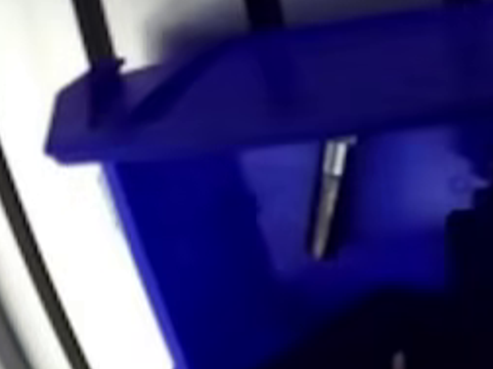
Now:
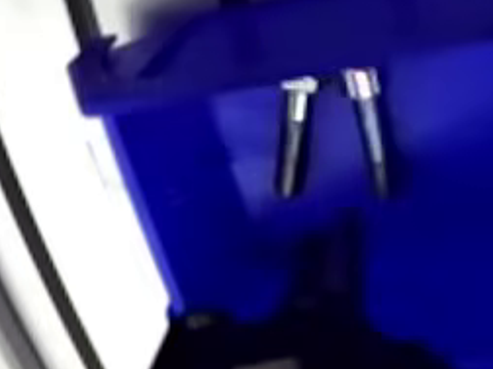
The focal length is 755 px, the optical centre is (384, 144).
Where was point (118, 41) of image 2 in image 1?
[128, 65]
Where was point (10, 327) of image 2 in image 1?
[12, 362]
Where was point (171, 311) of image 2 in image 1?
out of view
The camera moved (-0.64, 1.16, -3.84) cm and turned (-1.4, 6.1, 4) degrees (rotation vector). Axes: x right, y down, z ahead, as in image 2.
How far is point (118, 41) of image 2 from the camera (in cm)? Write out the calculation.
In image 1: (128, 65)
Lens distortion: too large to triangulate
Estimated depth ≈ 22.7 cm
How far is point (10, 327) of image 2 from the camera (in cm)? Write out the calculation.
In image 1: (12, 362)
Lens distortion: too large to triangulate
Estimated depth ≈ 26.9 cm
